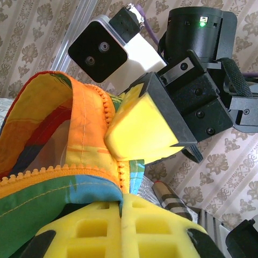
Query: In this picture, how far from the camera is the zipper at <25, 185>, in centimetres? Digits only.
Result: 7.8
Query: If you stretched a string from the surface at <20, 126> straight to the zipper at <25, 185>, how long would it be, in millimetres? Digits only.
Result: 82
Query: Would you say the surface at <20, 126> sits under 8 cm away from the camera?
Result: Nope.
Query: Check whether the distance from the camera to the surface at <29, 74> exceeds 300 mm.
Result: Yep.
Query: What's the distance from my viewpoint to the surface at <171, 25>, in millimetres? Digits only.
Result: 223
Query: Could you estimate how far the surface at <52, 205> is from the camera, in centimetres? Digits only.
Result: 7.8
